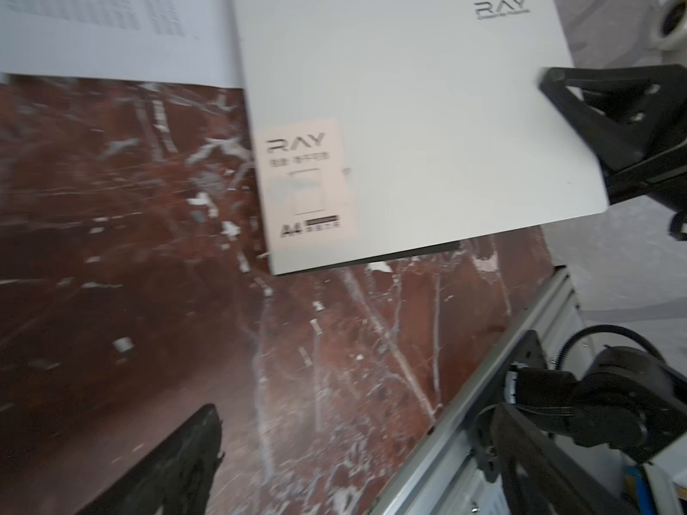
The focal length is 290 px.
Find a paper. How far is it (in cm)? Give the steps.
Location: (299, 151)
Endpoints: (297, 123), (314, 245)
Size in pixels = √((314 − 297)² + (245 − 123)²) = 123 px
True size ≈ 7.9 cm
Distance = focal length × true size / size in pixels = 290 × 7.9 / 123 = 18.6 cm
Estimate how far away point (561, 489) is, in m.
0.064
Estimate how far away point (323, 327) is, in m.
0.220
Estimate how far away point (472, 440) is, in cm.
29.6
